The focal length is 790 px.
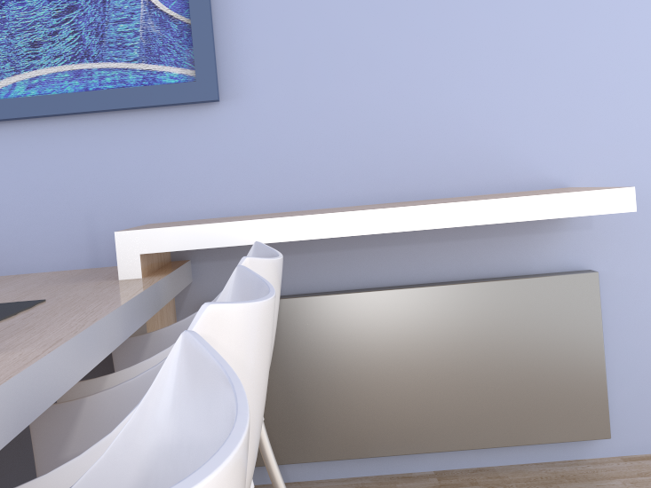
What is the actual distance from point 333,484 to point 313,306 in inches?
21.9

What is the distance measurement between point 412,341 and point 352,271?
0.28m

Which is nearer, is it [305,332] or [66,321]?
[66,321]

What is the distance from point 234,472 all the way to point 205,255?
2025 mm

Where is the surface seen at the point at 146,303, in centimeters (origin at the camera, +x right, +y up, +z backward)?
(-39, -13, -170)

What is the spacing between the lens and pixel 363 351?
2376mm

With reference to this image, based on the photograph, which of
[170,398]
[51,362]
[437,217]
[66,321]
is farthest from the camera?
[437,217]

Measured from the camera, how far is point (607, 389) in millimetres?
2411

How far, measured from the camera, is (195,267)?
2.42 metres

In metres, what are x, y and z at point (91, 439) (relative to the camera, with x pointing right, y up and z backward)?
(-0.39, -0.32, -1.29)

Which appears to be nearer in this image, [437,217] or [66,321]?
[66,321]

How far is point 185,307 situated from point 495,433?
1.01m

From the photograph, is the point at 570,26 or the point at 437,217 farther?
the point at 570,26

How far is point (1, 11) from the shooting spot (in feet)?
7.47

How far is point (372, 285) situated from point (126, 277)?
2.65 feet

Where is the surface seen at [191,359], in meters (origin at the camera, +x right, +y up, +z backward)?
(-0.11, -0.10, -0.66)

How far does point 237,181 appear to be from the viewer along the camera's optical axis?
2.41 metres

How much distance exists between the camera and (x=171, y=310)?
2.35 metres

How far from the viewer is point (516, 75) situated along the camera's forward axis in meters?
2.42

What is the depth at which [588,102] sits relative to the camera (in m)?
2.43

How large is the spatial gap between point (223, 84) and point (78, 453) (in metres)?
1.38

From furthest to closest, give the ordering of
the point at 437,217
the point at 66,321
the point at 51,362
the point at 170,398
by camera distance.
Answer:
1. the point at 437,217
2. the point at 66,321
3. the point at 51,362
4. the point at 170,398

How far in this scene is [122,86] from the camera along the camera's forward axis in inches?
90.8
